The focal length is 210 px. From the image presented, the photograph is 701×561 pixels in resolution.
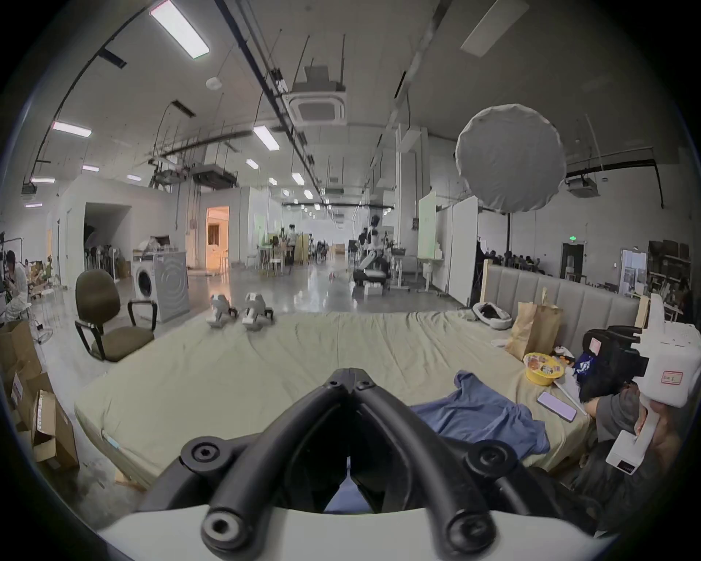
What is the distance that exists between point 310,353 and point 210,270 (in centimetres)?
645.3

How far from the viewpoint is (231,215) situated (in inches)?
246.41

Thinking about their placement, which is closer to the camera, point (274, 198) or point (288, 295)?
point (288, 295)

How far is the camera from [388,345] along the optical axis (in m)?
0.873

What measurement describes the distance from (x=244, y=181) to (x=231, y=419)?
8.184m

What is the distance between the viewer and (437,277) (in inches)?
169.92

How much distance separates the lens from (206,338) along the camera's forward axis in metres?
0.789

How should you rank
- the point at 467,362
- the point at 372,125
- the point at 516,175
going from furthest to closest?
1. the point at 372,125
2. the point at 516,175
3. the point at 467,362

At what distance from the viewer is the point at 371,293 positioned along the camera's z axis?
150.29 inches

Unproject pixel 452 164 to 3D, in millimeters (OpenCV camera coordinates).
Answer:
(3552, -4086, 5958)

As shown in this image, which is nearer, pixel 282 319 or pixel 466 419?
pixel 466 419

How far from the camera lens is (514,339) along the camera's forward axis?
702 millimetres

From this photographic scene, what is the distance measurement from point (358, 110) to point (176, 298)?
637.4cm

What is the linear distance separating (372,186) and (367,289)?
5.054 meters

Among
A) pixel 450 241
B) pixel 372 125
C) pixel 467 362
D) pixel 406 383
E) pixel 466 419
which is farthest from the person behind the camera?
pixel 372 125

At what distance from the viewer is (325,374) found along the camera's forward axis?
25.30 inches

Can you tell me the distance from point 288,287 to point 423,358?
12.652 feet

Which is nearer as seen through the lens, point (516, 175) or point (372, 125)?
point (516, 175)

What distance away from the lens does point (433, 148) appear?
5859mm

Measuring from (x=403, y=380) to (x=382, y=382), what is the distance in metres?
0.074

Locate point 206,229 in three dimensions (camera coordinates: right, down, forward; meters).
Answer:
(-5.138, -1.858, 6.090)

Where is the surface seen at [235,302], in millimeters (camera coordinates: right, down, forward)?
(-1894, 349, 3071)

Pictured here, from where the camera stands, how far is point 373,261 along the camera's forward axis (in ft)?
15.483
